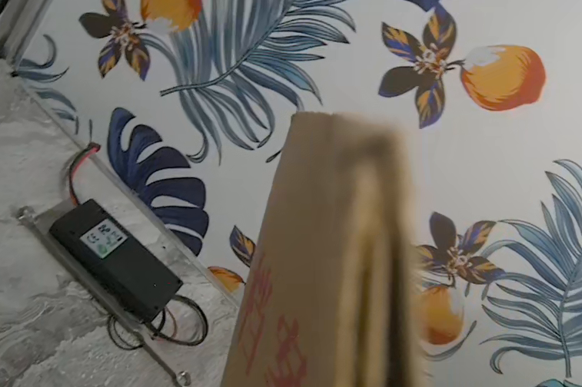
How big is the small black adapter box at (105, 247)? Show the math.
Actual size ≈ 13.9 cm
Edges: (69, 211), (164, 307)
Size in the image = sqrt((164 - 69)^2 + (307 - 211)^2) = 135 px
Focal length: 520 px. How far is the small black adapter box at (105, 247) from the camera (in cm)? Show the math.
Distance from the camera = focal length * actual size / size in the image = 520 * 13.9 / 135 = 53.5 cm
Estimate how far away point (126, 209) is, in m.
0.652
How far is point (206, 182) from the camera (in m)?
0.723
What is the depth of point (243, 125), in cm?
68.0
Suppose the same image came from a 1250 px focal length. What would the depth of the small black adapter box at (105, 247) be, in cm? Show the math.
Distance from the camera = focal length * actual size / size in the image = 1250 * 13.9 / 135 = 128.7 cm
